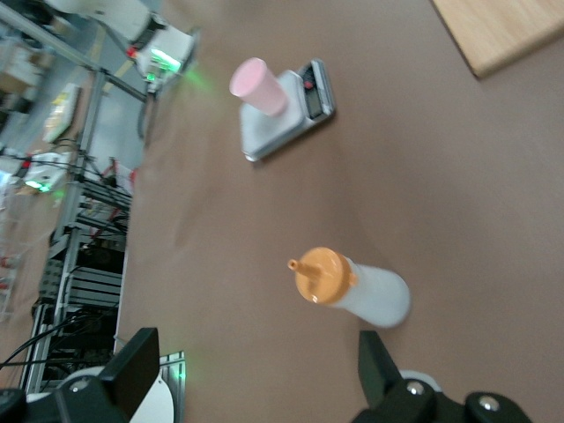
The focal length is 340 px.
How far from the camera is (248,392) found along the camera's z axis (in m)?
0.523

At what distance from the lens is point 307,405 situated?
1.495 feet

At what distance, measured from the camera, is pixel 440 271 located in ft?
1.342

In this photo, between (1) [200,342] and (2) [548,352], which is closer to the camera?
(2) [548,352]

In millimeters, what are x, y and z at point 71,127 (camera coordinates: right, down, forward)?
(-1123, -453, 1788)

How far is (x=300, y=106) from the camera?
623mm

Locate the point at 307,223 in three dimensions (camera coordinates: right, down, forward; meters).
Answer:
(0.039, 0.017, 0.560)

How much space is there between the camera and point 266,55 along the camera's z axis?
2.655 ft

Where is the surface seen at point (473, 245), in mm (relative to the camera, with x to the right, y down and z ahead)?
(221, 38, 395)

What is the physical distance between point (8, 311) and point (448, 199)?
5.805 feet

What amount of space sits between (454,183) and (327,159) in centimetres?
21.3

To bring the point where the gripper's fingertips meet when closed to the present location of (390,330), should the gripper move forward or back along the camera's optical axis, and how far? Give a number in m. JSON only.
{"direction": "forward", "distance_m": 0.260}

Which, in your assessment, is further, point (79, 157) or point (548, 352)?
point (79, 157)

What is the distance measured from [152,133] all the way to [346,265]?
931mm

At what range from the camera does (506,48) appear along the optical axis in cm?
43.2

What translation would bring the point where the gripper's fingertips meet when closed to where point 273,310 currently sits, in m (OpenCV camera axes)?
(-0.006, 0.096, 0.381)

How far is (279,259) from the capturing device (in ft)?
1.878

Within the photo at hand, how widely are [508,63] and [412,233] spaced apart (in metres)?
0.254

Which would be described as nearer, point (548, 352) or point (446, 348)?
point (548, 352)

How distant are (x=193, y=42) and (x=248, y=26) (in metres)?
0.287

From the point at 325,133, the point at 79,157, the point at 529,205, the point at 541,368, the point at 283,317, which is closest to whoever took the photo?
the point at 541,368

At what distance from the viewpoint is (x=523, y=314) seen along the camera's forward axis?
0.345 meters

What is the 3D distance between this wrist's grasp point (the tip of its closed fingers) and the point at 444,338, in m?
0.303

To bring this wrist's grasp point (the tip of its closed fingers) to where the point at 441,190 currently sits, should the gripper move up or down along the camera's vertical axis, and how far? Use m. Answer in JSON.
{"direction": "up", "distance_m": 0.088}

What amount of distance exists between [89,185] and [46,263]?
397 millimetres

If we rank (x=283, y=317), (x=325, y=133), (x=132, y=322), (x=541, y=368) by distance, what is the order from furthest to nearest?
(x=132, y=322) → (x=325, y=133) → (x=283, y=317) → (x=541, y=368)

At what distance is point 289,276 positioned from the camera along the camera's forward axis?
21.56 inches
